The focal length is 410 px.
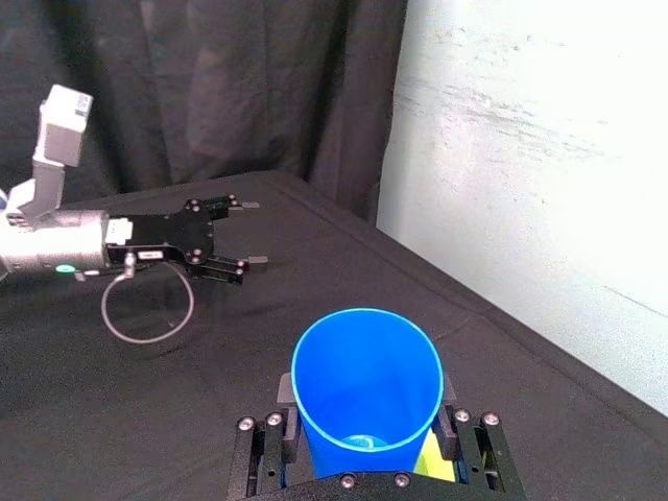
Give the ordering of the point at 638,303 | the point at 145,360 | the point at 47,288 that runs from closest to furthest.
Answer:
the point at 145,360
the point at 47,288
the point at 638,303

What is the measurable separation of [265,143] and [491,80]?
444 mm

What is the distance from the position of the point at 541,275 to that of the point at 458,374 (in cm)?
41.7

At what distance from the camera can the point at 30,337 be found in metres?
0.442

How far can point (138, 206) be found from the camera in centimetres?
72.8

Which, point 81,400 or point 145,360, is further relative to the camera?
point 145,360

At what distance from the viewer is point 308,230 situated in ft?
2.222

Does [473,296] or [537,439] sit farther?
[473,296]

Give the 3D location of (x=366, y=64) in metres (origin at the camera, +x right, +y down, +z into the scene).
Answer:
(0.056, -0.374, 0.793)

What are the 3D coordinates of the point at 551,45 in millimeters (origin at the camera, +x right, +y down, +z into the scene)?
(331, -329, 631)

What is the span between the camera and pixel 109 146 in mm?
746

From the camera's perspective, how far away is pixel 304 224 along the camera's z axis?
691 mm

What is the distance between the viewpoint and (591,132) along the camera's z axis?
615 millimetres

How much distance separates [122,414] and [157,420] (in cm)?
3.3

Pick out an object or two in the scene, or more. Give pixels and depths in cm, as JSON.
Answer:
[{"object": "dark curtain", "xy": [209, 85], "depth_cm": 74.6}]

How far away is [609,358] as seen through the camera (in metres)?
0.680

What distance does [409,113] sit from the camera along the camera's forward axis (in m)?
0.927

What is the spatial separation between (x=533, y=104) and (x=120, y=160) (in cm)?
74.2
